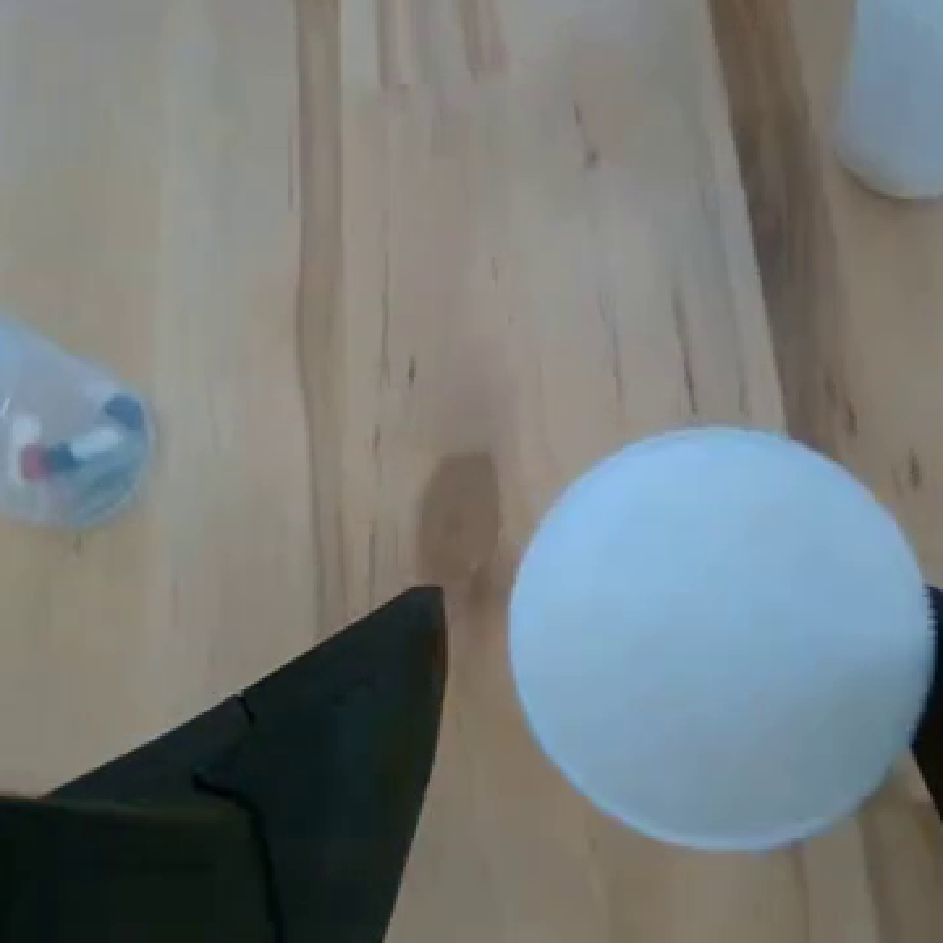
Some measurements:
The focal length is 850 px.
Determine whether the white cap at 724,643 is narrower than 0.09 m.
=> Yes.
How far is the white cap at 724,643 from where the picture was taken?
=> Roughly 87 mm.
